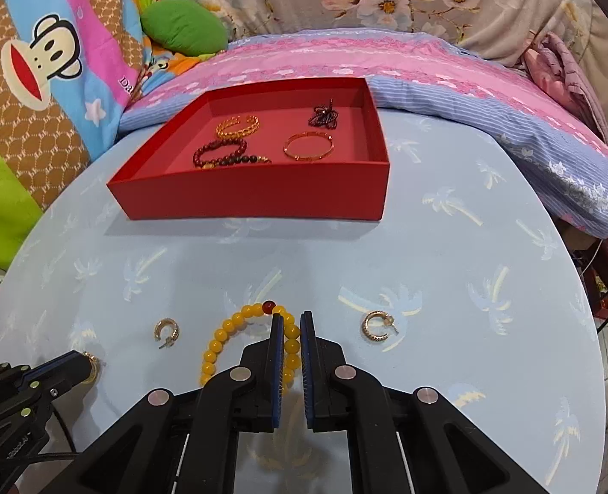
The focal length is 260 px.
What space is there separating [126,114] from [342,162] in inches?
20.26

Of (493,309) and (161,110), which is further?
(161,110)

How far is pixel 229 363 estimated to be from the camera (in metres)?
0.14

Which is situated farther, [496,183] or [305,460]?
[496,183]

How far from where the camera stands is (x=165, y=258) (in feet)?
0.63

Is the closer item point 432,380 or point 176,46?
point 432,380

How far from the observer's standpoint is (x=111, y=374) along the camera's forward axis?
131 mm

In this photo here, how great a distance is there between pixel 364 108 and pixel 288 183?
0.20 metres

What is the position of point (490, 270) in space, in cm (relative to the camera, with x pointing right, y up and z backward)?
(13.5, -1.5, -15.6)

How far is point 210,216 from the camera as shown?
0.21 m

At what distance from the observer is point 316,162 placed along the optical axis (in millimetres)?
160

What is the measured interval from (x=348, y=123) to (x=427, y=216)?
0.18m

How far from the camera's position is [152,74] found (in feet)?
1.65

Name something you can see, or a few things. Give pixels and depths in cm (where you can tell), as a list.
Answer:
- thin bangle (308,147)
- yellow bead bracelet (244,341)
- red tray (249,196): 18.9 cm
- gold chain bracelet (238,126)
- counter (462,354): 12.4 cm
- dark bead bracelet (223,153)

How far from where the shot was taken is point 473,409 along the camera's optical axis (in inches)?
4.01

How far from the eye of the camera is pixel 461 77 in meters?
0.41

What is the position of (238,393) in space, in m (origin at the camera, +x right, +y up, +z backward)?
(-0.019, -0.042, -0.067)

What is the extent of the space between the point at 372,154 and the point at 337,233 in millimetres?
95
